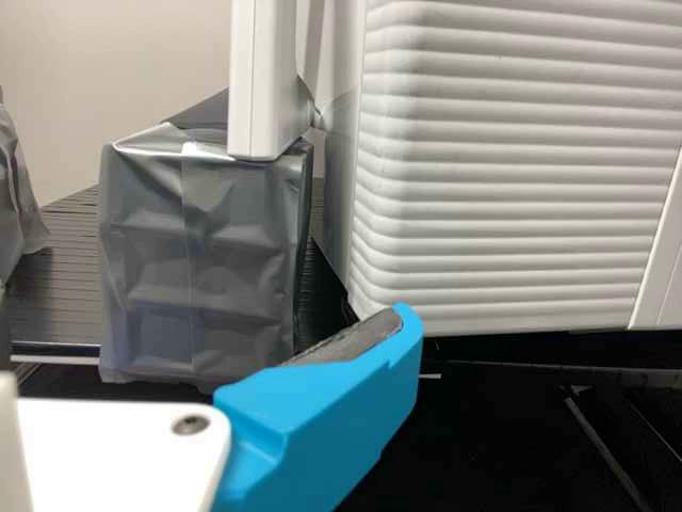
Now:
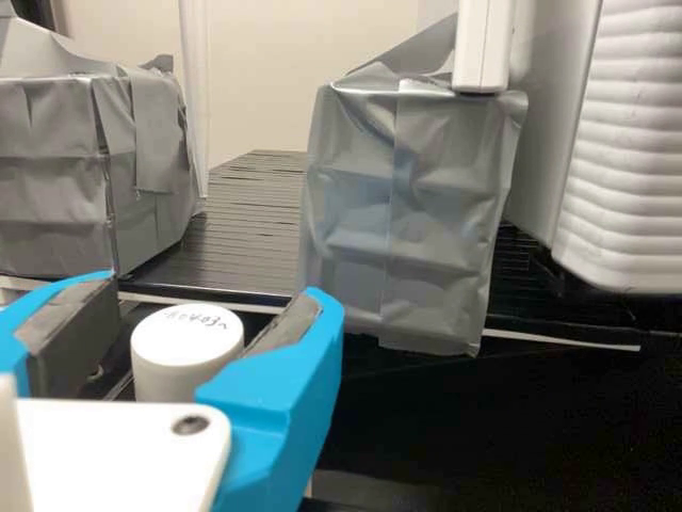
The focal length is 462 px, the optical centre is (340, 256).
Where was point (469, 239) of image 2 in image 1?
[267, 290]
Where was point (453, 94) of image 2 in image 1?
[233, 159]
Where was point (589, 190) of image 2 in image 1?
[362, 246]
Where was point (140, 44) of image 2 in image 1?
[7, 56]
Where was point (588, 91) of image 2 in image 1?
[358, 157]
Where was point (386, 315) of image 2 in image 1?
[198, 364]
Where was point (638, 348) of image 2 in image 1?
[439, 375]
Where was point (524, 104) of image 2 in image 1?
[299, 170]
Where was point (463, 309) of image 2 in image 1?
[270, 355]
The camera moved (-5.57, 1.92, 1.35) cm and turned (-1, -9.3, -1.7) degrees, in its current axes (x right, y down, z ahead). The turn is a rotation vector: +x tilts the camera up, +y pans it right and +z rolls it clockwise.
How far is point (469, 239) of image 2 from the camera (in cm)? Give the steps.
Match in image 1: (267, 290)
Lens distortion: small
With the camera's turn undone = (267, 290) rotated by (1, 9.3, 1.7) degrees = (342, 280)
Parallax in x = 342 − 469 = -127 px
Pixels from centre = 342 − 340 = 2 px
Depth = (focal length × move right − pixels from centre × move ahead) ÷ parallax = (462 × (-5.57) − 2 × 1.35) ÷ (-127) = (-2573.34 − 2.7) ÷ (-127) = -2576.04 ÷ (-127) = 20.3 cm
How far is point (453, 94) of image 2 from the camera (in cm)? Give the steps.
Match in image 1: (233, 159)
Lens distortion: small
With the camera's turn undone = (233, 159) rotated by (1, 9.3, 1.7) degrees = (312, 151)
Parallax in x = 312 − 453 = -141 px
Pixels from centre = 312 − 340 = -28 px
Depth = (focal length × move right − pixels from centre × move ahead) ÷ parallax = (462 × (-5.57) − (-28) × 1.35) ÷ (-141) = (-2573.34 − (-37.8)) ÷ (-141) = -2535.54 ÷ (-141) = 18.0 cm
